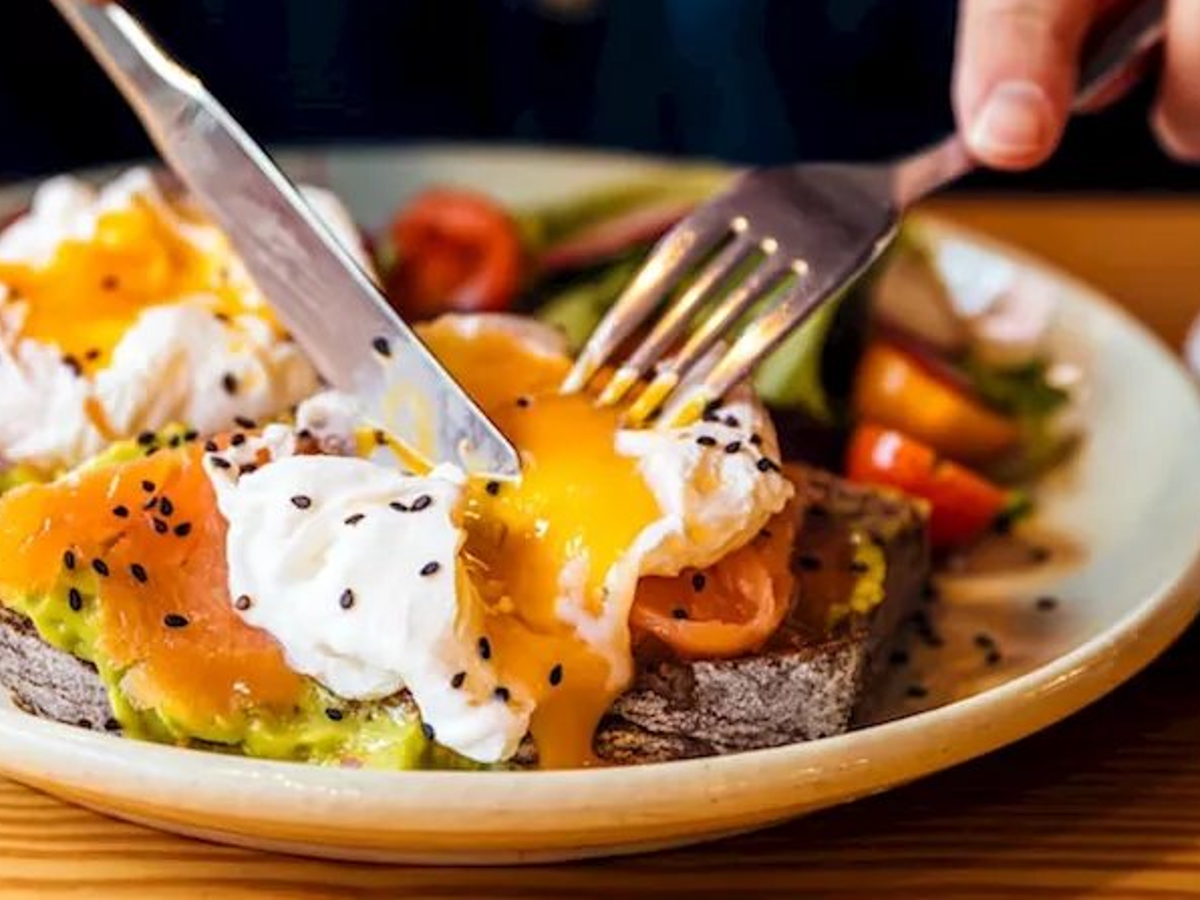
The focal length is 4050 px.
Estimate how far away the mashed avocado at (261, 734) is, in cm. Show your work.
Edge pixels: (0, 622), (480, 766)
Physical size ≈ 7.6 cm
Size in pixels = sqrt((480 - 0)^2 + (766 - 622)^2) = 501 px
Depth = focal length * physical size / size in pixels = 4050 * 7.6 / 501 = 61.4 cm
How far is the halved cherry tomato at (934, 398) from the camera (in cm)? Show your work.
Edge pixels: (855, 373), (1019, 438)
Physical size ≈ 3.0 cm
Size in pixels = sqrt((1019 - 855)^2 + (438 - 373)^2) = 176 px
Depth = focal length * physical size / size in pixels = 4050 * 3.0 / 176 = 69.0 cm
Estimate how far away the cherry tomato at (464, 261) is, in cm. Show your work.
Edge pixels: (389, 254), (527, 254)
Physical size ≈ 2.5 cm
Size in pixels = 527 - 389 = 138 px
Depth = focal length * physical size / size in pixels = 4050 * 2.5 / 138 = 73.4 cm
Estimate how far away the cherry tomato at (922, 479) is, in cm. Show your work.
Edge pixels: (850, 441), (991, 529)
Physical size ≈ 2.7 cm
Size in pixels = sqrt((991 - 850)^2 + (529 - 441)^2) = 166 px
Depth = focal length * physical size / size in pixels = 4050 * 2.7 / 166 = 65.9 cm
